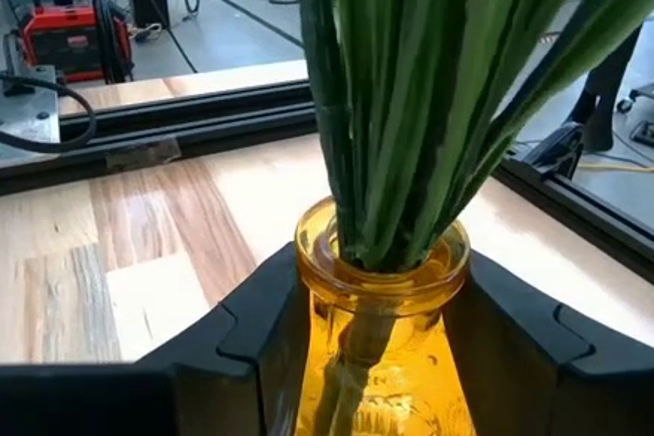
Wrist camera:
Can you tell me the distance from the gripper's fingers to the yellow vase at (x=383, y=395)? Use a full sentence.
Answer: Measured at the fingertips, my distance to the yellow vase at (x=383, y=395) is 2.8 cm.
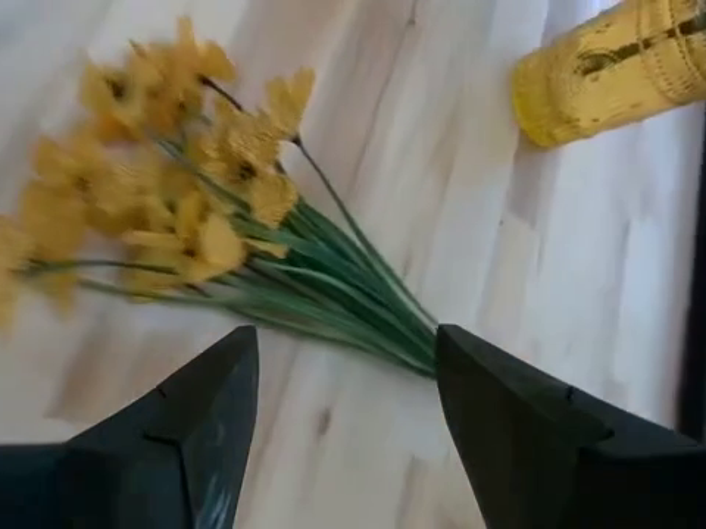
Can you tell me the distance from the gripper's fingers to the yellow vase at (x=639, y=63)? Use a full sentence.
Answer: Measured at the fingertips, my distance to the yellow vase at (x=639, y=63) is 24.7 cm.
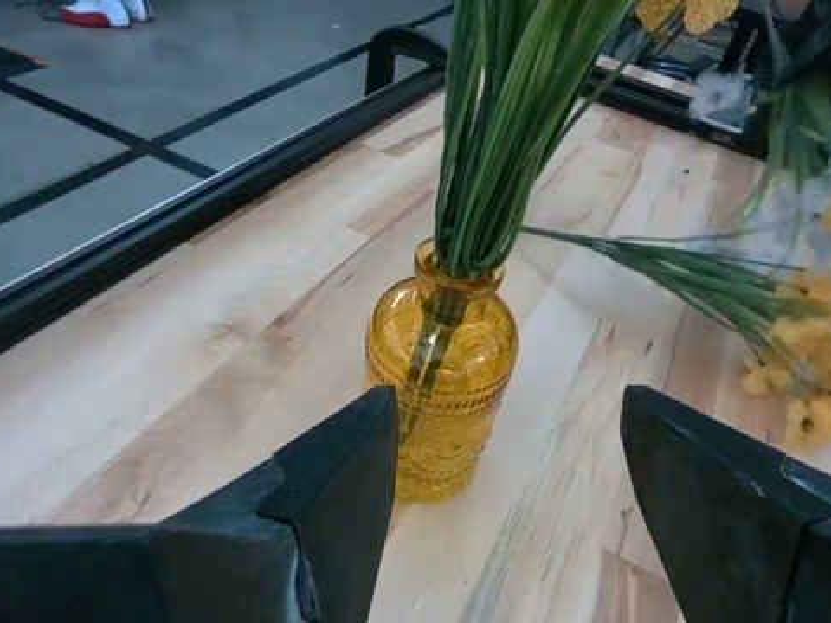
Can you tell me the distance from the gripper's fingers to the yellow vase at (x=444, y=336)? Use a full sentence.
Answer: Measured at the fingertips, my distance to the yellow vase at (x=444, y=336) is 10.9 cm.
